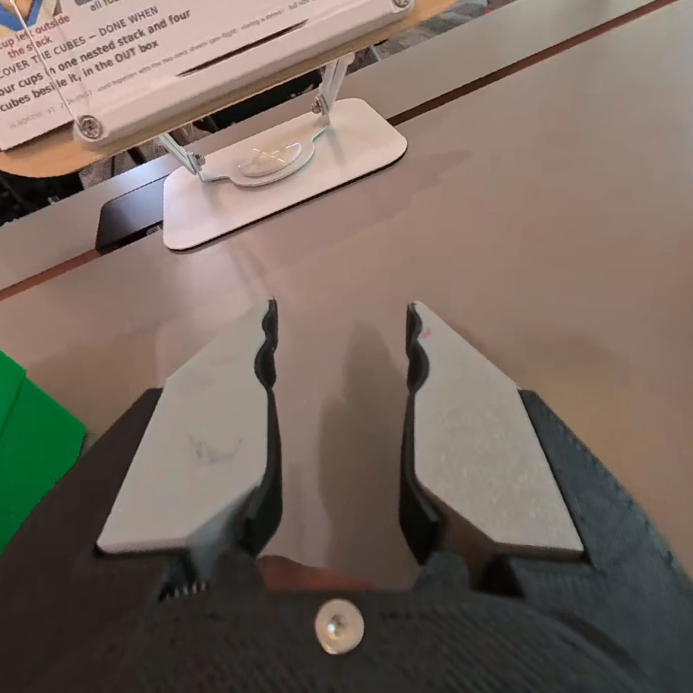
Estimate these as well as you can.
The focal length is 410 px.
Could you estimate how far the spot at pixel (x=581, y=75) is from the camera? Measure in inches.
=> 13.6
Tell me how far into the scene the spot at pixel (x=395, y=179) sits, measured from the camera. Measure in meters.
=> 0.323
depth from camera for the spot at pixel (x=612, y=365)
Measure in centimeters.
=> 18.2
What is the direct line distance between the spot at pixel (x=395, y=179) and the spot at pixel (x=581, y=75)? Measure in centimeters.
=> 19.1
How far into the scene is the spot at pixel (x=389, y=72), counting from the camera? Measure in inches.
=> 18.4
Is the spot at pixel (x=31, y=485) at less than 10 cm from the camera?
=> No.
